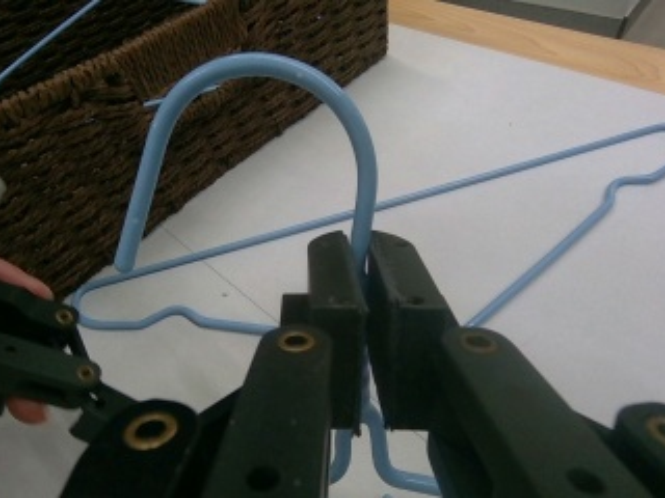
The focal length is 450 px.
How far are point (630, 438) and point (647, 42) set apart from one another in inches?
71.03

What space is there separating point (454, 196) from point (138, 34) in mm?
392

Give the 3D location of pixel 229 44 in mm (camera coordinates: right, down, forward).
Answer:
(-61, -122, 266)

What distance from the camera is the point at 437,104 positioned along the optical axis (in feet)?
1.135

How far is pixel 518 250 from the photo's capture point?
256 millimetres

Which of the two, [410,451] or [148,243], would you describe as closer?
[410,451]

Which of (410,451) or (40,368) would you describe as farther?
(410,451)

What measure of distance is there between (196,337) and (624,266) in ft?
0.757

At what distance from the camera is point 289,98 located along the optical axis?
0.333m

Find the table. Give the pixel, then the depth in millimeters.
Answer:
[275,137], 342 millimeters

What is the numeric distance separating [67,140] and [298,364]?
0.711ft

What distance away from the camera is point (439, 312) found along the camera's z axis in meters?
0.075

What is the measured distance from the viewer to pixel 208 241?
28.5 cm

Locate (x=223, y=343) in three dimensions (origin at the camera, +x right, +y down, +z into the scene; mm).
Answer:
(-58, 50, 239)

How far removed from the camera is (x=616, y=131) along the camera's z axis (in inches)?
12.03

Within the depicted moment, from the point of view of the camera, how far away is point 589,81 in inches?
13.46

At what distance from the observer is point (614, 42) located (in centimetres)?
40.6
